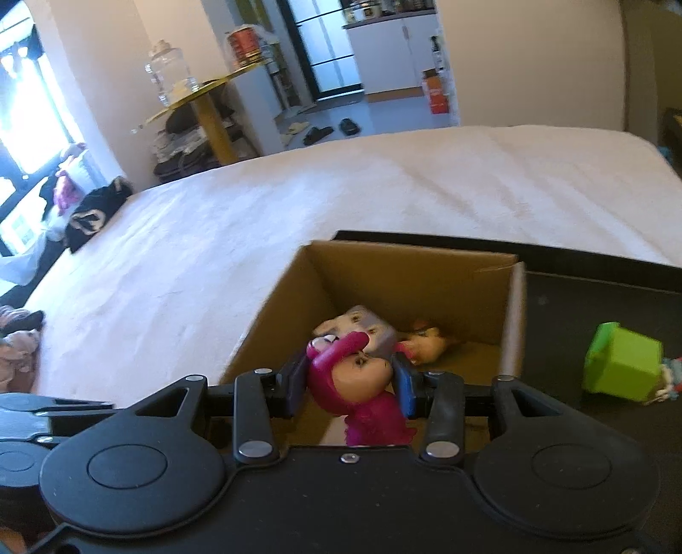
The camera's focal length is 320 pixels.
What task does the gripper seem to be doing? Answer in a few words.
Moving a toy into or out of a box.
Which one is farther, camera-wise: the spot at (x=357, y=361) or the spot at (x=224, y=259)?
The spot at (x=224, y=259)
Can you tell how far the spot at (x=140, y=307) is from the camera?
Around 43.7 centimeters
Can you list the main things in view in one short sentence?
A black gripper, a magenta toy figure, a cardboard box with small toys in it, a green block-like object, a bed with a pale sheet, a side table with a clear jug, and some dark slippers are in view.
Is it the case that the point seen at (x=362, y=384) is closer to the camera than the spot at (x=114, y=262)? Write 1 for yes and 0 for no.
1
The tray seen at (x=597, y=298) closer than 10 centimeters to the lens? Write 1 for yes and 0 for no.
0
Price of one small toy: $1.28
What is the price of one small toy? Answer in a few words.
$1.28
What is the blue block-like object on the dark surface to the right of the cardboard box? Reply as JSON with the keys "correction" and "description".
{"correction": "The object is green, not blue.", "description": "a bright green, block-like plastic object"}
